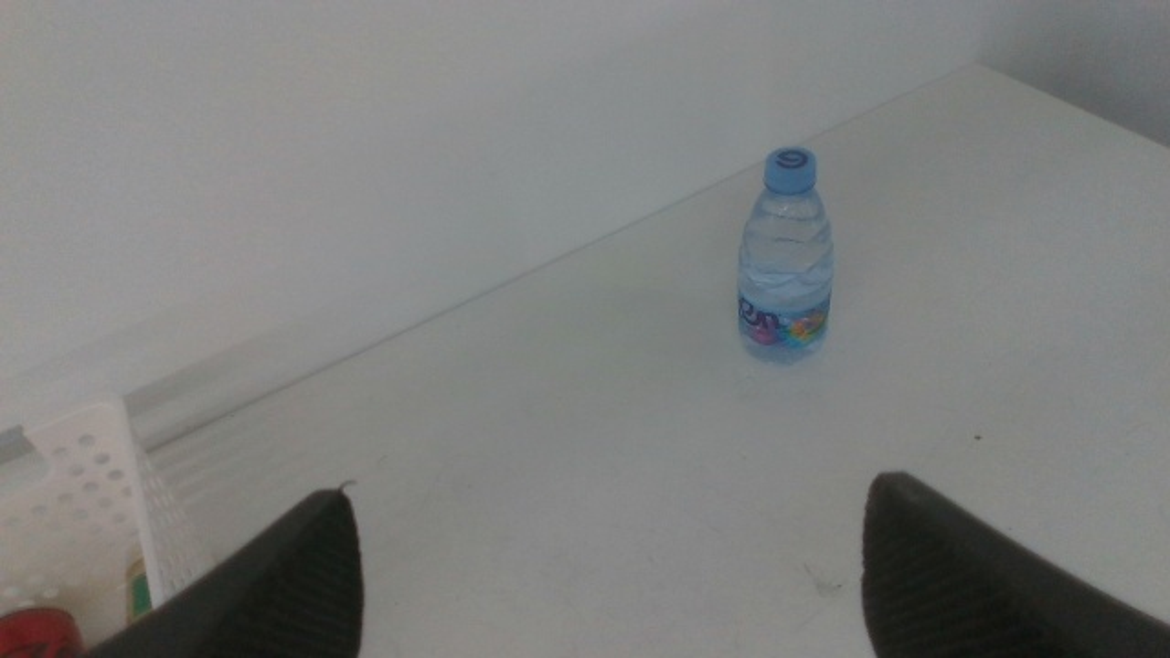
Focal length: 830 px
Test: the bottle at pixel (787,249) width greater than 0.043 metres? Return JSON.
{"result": true}
